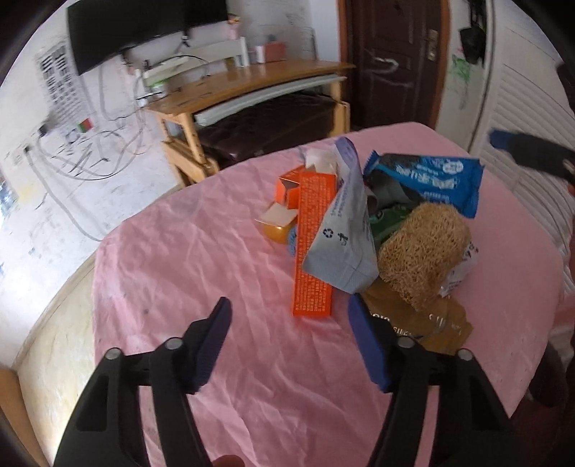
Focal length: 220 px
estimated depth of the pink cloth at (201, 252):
7.5in
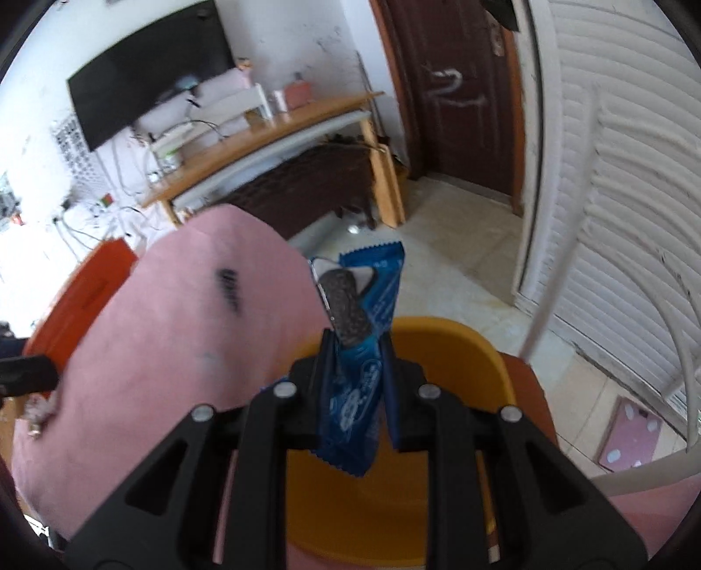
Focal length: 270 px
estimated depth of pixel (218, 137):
50.9in
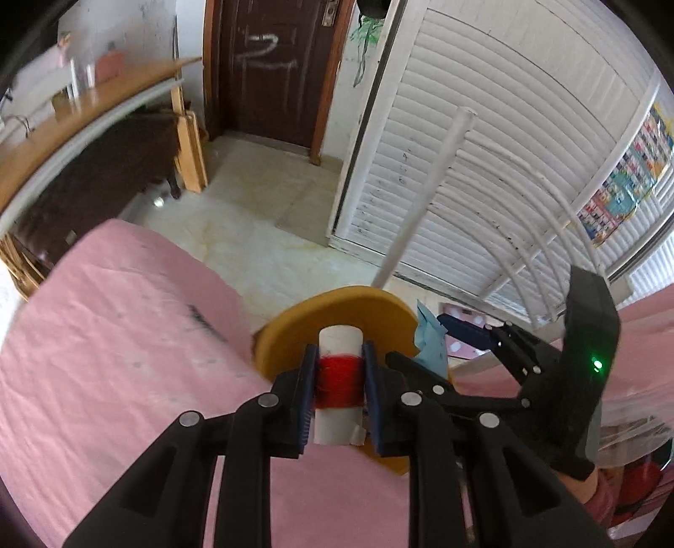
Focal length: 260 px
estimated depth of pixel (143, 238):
7.0in
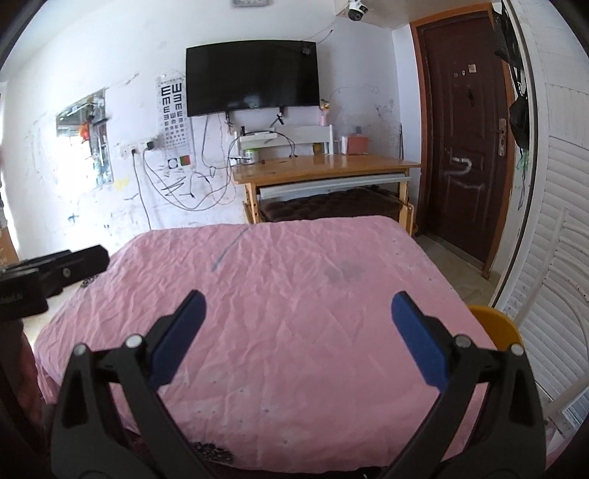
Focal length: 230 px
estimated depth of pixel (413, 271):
10.6in
